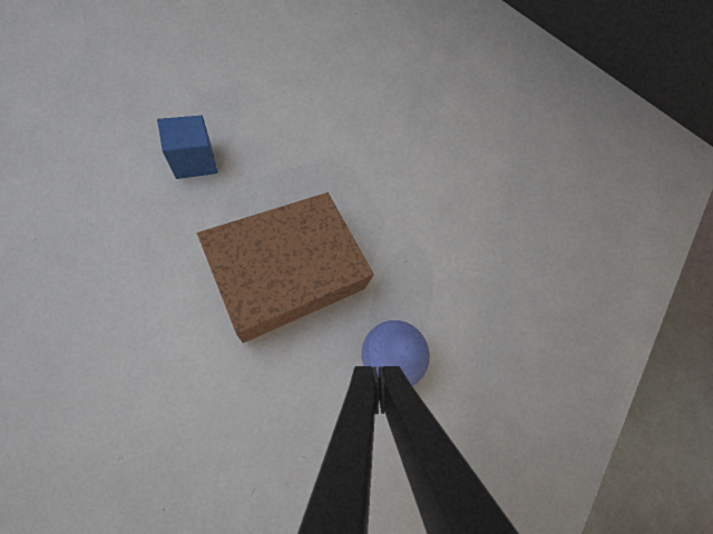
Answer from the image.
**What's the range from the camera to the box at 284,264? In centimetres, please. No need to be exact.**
25 cm

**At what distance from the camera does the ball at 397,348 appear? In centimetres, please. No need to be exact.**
22 cm

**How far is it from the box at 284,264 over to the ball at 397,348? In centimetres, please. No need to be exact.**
11 cm

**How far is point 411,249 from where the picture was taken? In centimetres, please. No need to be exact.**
32 cm

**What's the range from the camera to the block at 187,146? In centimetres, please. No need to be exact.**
27 cm

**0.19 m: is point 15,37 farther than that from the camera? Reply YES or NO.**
YES

